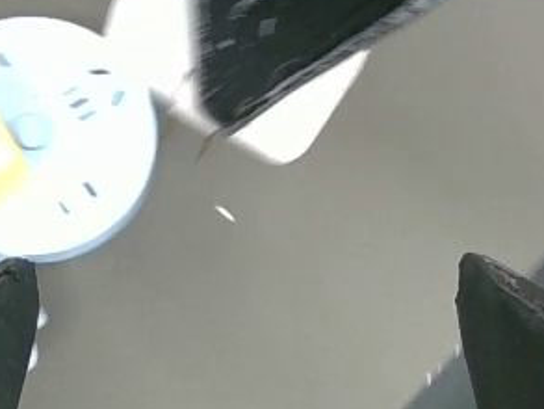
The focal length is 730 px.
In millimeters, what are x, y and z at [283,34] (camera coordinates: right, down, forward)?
(3, -40, 172)

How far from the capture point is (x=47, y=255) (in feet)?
0.932

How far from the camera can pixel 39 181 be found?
0.286m

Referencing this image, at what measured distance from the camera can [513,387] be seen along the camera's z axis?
0.389ft

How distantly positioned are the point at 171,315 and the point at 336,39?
182 millimetres

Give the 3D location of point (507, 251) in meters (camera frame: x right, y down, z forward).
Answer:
(0.112, 0.022, 0.352)

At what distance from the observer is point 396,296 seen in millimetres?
338

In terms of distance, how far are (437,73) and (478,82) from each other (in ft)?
0.071

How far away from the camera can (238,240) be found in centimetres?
32.8

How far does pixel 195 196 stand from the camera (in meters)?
0.328

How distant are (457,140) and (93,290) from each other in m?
0.186

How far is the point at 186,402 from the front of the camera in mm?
313

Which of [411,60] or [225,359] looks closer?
[225,359]

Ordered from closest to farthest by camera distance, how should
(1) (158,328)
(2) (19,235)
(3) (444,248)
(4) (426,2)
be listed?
(4) (426,2) → (2) (19,235) → (1) (158,328) → (3) (444,248)

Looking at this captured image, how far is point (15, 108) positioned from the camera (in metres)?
0.289

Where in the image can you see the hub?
[28, 140]

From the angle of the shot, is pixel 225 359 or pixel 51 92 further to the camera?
pixel 225 359

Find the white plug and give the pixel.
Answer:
(277,106)

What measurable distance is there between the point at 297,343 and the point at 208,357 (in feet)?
0.132
